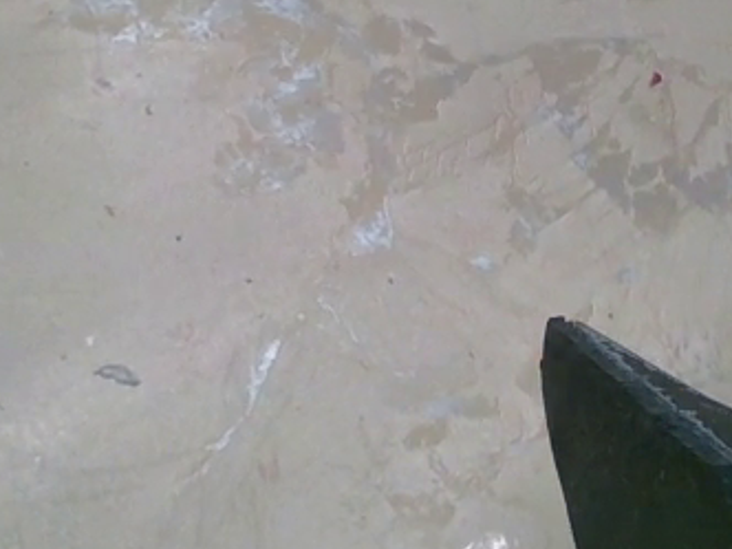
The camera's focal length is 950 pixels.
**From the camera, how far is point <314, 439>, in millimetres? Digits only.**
337

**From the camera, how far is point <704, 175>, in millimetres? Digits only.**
448

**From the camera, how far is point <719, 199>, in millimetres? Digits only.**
447

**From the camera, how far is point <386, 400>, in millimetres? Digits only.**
352

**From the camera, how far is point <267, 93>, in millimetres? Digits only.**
369

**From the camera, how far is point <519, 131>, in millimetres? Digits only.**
413

